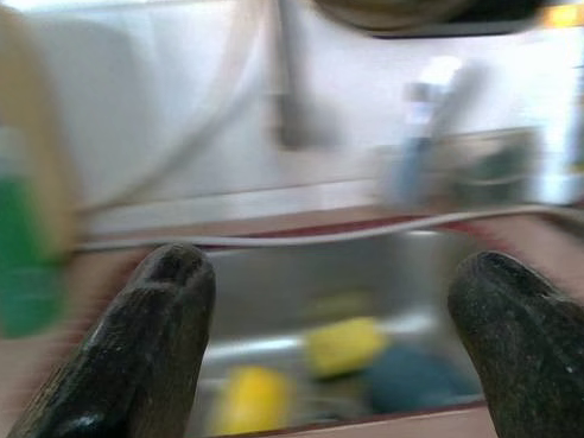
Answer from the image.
The depth of point (x=216, y=184) is 63.0 cm.
From point (x=23, y=25) to point (x=216, y=184) it is 26.8 cm.
From where the picture was taken, point (x=316, y=68) is about 59.3 cm away.
